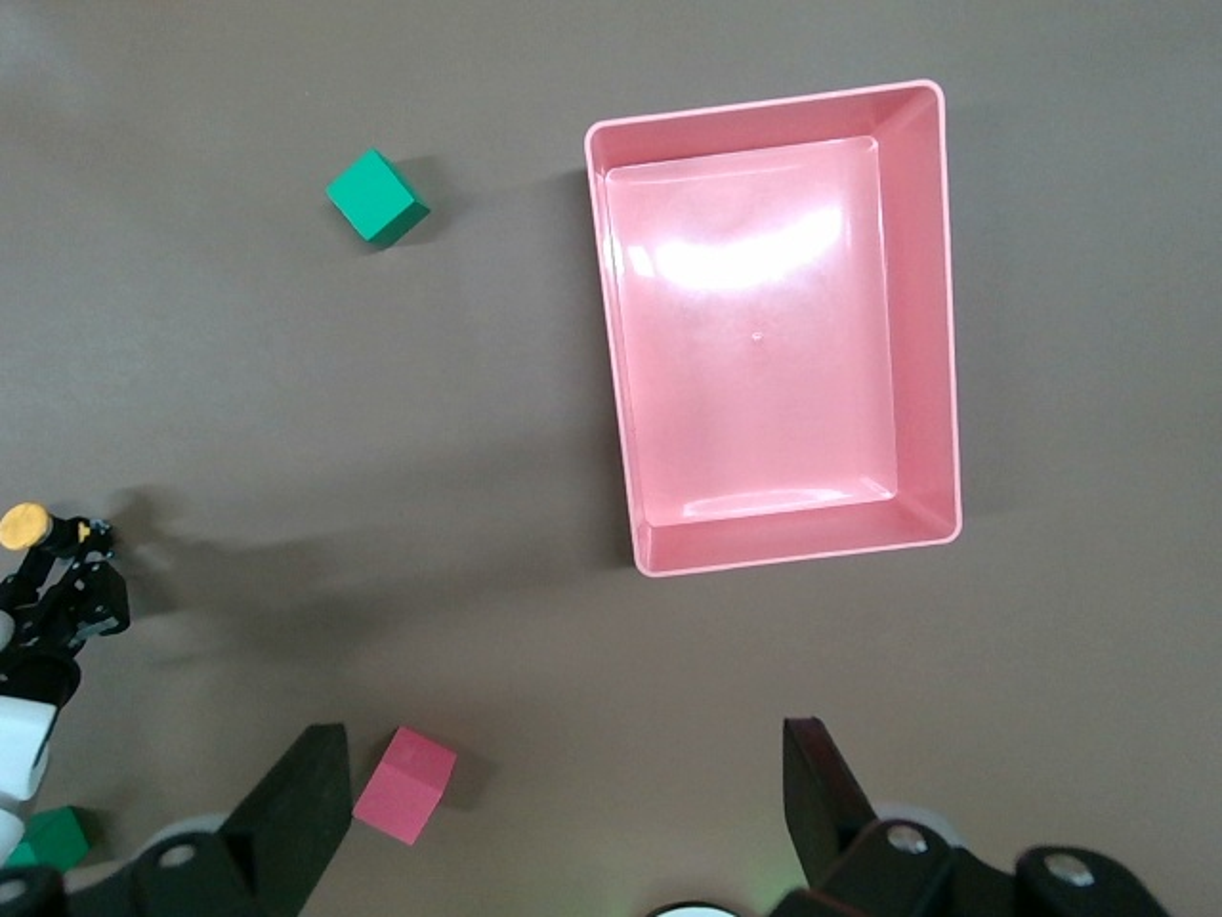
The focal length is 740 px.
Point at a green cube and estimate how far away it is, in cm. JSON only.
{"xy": [371, 191], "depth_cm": 54.8}
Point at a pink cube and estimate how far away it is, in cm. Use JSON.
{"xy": [401, 797], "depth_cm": 62.9}
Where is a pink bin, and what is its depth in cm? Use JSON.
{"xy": [774, 234], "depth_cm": 59.8}
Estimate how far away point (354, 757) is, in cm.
69.4
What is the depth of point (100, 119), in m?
0.59
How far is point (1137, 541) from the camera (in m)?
0.64
